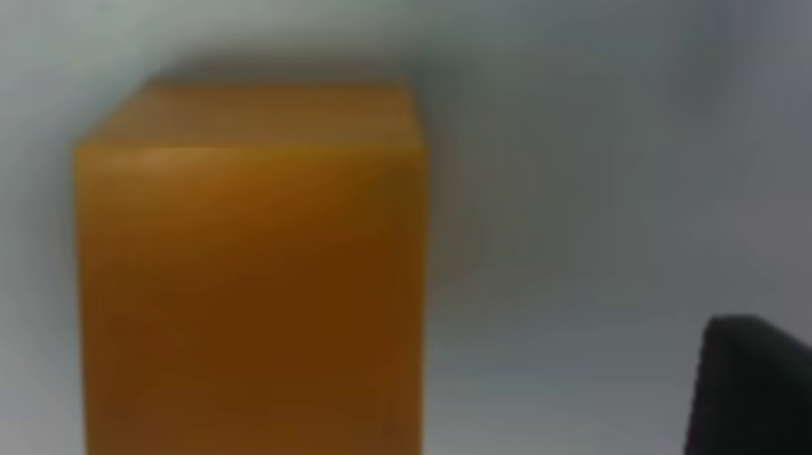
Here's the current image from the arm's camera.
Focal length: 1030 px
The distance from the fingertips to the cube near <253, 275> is 0.013 m.
